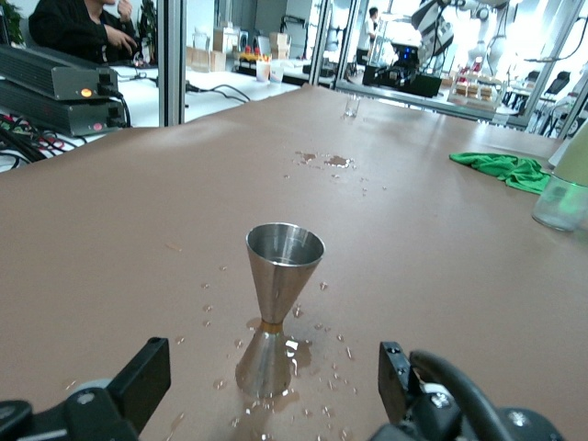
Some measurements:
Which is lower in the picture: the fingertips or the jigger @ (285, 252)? The fingertips
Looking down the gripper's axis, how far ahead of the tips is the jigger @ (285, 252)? Roughly 0.069 m
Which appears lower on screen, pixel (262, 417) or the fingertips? Pixel (262, 417)
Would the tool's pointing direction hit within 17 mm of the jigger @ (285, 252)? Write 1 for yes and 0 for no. 0
